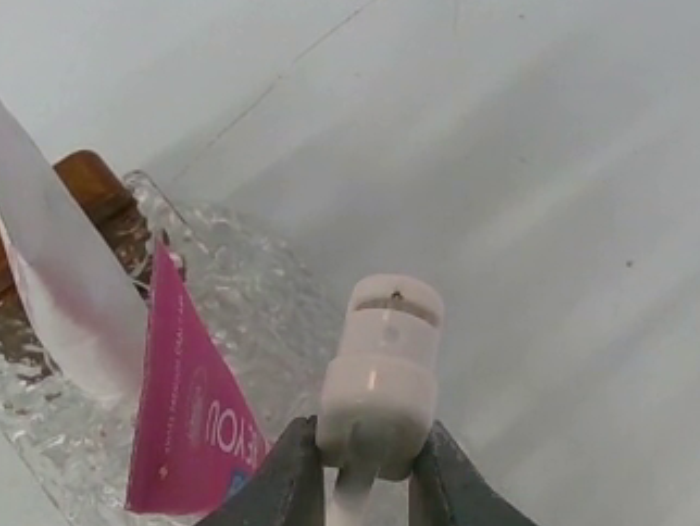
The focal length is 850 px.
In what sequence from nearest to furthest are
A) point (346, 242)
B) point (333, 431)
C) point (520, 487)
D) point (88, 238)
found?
point (333, 431), point (88, 238), point (520, 487), point (346, 242)

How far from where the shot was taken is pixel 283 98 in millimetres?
354

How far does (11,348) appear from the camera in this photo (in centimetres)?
25.0

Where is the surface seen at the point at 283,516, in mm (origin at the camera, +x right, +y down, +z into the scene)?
(-8, 29, 97)

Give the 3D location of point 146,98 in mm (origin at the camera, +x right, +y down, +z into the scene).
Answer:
(-82, -66, 352)

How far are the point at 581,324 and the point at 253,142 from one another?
0.483 feet

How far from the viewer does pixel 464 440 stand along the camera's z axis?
302 millimetres

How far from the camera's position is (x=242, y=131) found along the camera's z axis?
13.69 inches

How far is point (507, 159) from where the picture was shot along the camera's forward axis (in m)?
0.345

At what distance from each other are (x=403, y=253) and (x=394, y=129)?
5.4 cm

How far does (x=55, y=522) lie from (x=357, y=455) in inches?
7.64

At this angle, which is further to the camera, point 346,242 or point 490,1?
point 490,1

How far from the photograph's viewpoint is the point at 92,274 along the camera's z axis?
0.171m

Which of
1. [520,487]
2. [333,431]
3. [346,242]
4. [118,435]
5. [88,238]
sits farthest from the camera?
[346,242]

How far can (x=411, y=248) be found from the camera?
0.330m

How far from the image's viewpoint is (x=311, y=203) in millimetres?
336

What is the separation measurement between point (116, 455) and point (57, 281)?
98mm

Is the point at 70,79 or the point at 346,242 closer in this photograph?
the point at 346,242

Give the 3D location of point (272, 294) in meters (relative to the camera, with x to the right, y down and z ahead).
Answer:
(-0.029, 0.012, 0.317)

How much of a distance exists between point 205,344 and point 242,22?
23.9 centimetres

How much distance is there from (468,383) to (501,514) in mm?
215

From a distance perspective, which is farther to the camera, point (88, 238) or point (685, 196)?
point (685, 196)

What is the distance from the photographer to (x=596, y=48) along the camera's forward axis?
366 millimetres
